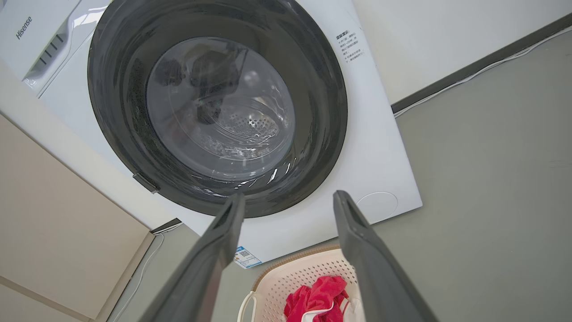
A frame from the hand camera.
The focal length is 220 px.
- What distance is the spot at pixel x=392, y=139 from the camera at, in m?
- 0.453 m.
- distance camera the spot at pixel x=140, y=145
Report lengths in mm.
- 471 mm.
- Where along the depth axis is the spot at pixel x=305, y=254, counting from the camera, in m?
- 0.524 m.
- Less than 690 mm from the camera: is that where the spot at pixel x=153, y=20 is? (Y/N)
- Y.
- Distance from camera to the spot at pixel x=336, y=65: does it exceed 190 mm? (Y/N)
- Y.
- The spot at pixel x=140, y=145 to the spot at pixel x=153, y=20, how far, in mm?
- 255 mm.
